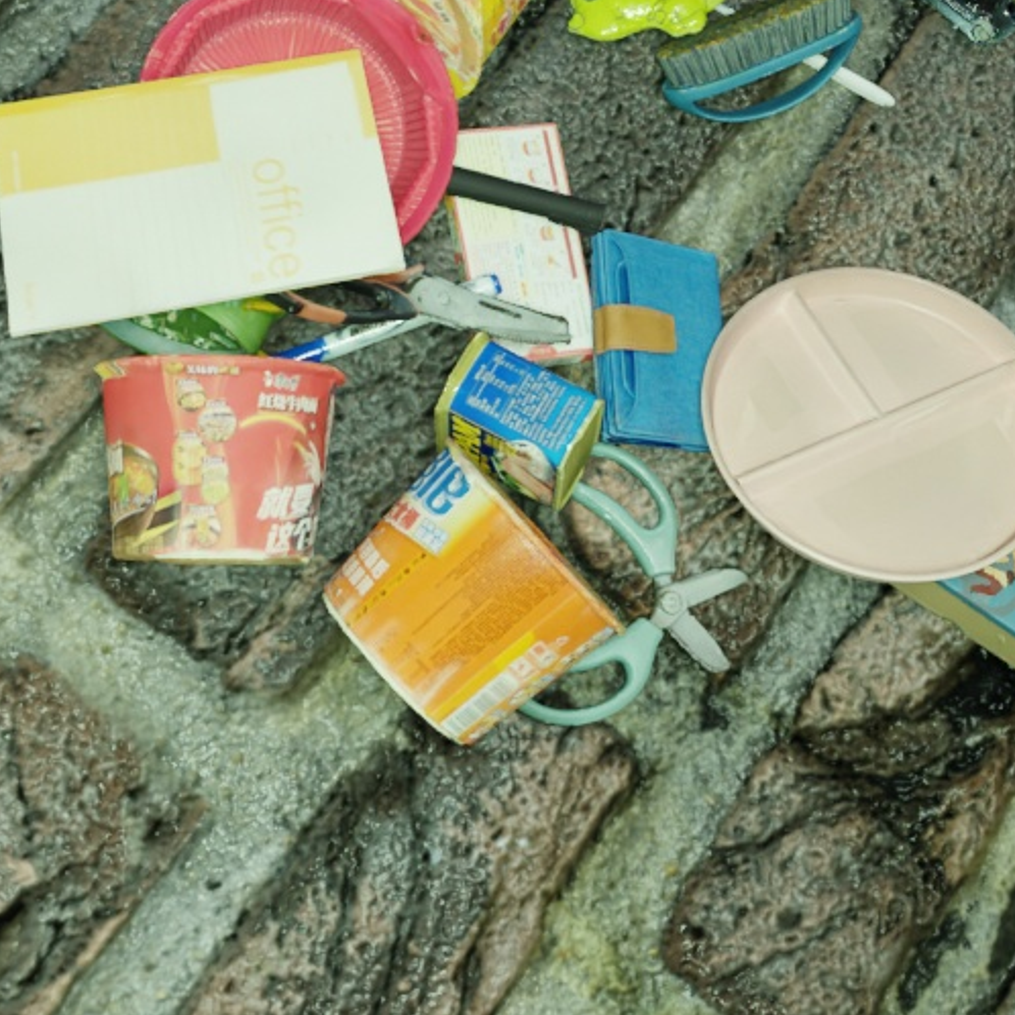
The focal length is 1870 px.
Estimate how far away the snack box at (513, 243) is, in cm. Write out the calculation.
Opposite edges: (496, 126), (545, 363)
Real size ≈ 15.3 cm
Size in pixels = √((545 − 496)² + (363 − 126)²) = 242 px
Distance = focal length × real size / size in pixels = 1870 × 15.3 / 242 = 118.2 cm
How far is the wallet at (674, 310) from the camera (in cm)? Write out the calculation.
Opposite edges: (650, 237), (650, 444)
Real size ≈ 13.0 cm
Size in pixels = 444 − 237 = 207 px
Distance = focal length × real size / size in pixels = 1870 × 13.0 / 207 = 117.4 cm
